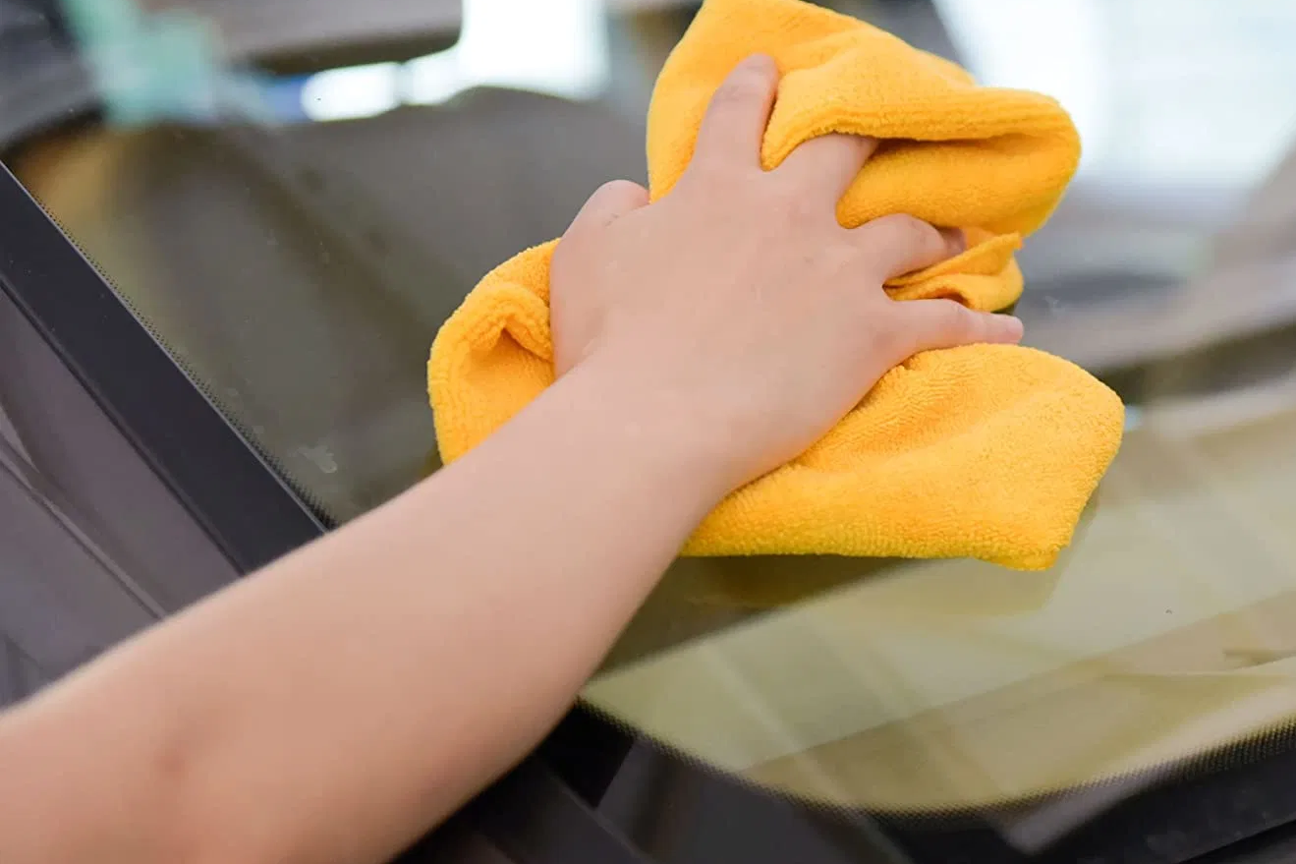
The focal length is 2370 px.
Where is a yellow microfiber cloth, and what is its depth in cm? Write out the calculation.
Location: (926, 412)
Edge pixels: (654, 111), (1079, 512)
Size in the image = sqrt((1079 - 654)**2 + (512 - 111)**2) = 584 px
Real size ~ 20.4 cm
Distance = focal length * real size / size in the image = 2370 * 20.4 / 584 = 82.8 cm
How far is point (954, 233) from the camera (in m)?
0.895
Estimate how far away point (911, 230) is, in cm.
85.7
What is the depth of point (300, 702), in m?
0.694
